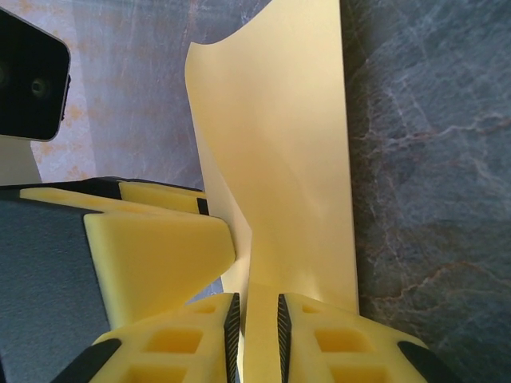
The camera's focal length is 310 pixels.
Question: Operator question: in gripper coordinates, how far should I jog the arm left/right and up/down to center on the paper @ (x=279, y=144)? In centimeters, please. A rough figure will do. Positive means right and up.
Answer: 1, 4

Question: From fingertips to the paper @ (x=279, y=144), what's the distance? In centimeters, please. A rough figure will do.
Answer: 5

